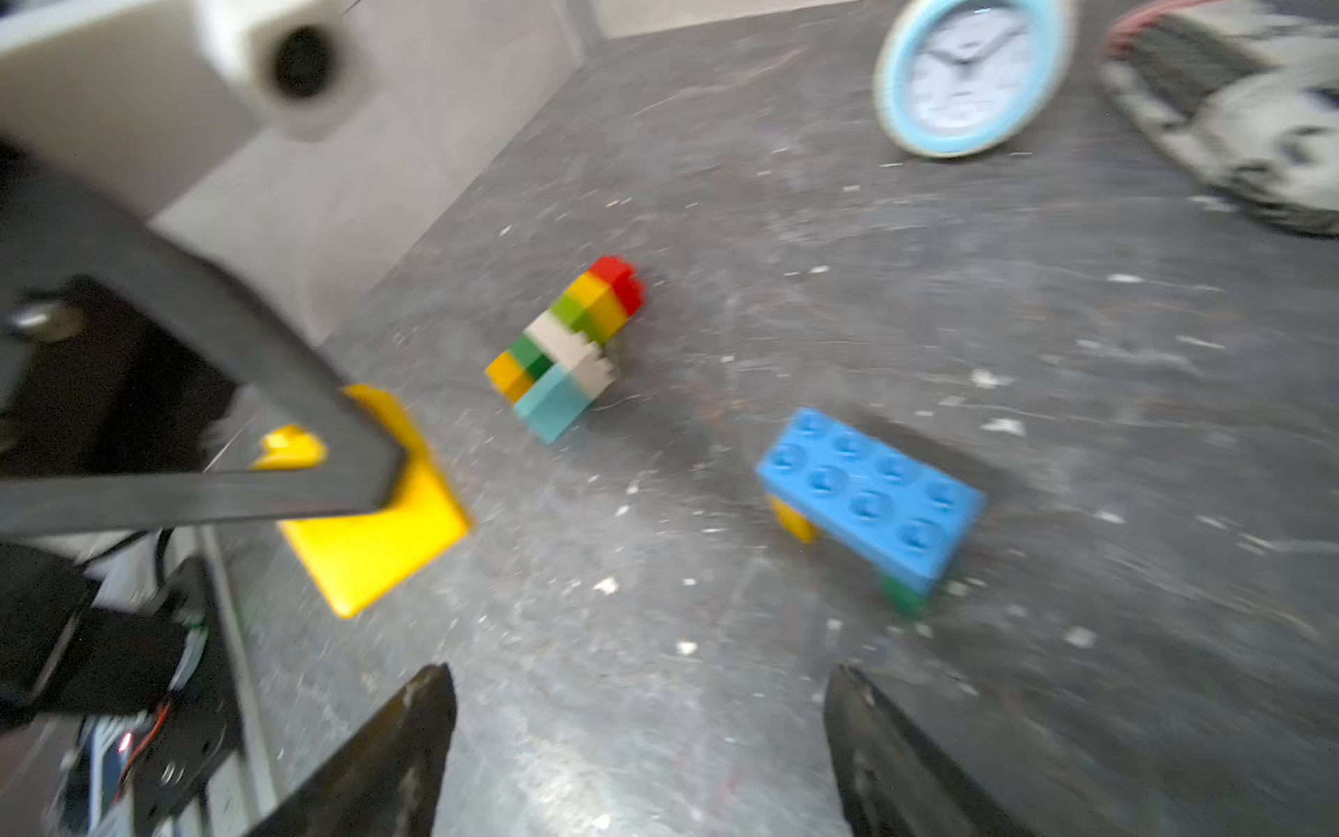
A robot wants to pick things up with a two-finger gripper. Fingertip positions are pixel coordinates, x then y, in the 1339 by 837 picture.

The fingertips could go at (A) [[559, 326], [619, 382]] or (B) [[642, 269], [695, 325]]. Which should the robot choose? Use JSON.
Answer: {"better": "A", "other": "slips"}

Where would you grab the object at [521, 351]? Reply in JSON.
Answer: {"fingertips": [[501, 400], [607, 349]]}

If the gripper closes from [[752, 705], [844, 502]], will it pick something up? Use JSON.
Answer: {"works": false, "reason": "finger_hits_object"}

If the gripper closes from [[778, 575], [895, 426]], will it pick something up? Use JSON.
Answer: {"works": true}

